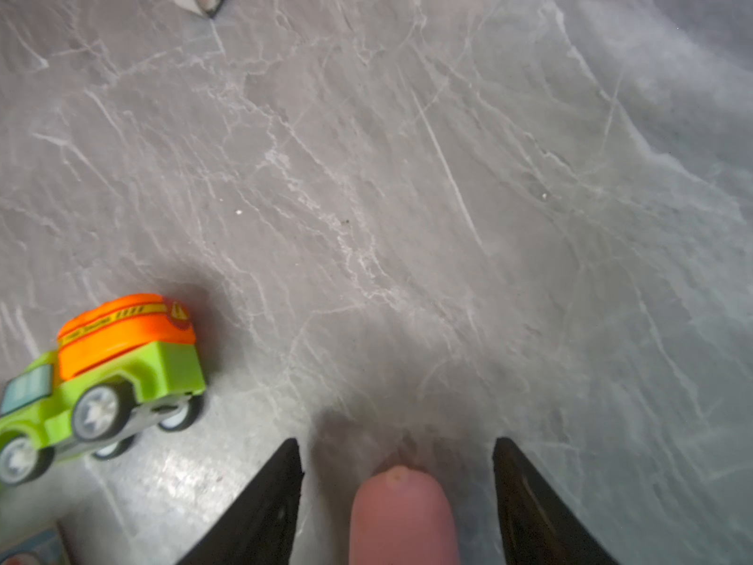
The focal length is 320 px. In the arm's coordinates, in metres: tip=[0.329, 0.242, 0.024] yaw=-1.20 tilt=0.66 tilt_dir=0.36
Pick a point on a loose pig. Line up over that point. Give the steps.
Loose pig: at (400, 514)
Going straight down, the gripper lands at: (399, 445)
Gap right in the picture ~ 0.000 m
Gap up in the picture ~ -0.009 m
Picture right, in the arm's axes = (cos(yaw), sin(yaw)) = (cos(-1.20), sin(-1.20)) = (0.362, -0.932)
Picture up, in the arm's axes = (-sin(yaw), cos(yaw)) = (0.932, 0.362)
Move = gap right * picture right + gap up * picture up = 0.000 * (0.362, -0.932) + (-0.009) * (0.932, 0.362) = (-0.008, -0.003) m
Goal = tip + move = (0.329, 0.242) + (-0.008, -0.003) = (0.321, 0.239) m
Length of the move = sqrt((-0.008)**2 + (-0.003)**2) = 0.009 m
Lined up before moving (within 0.02 m)? 0.009 < 0.02, so yes
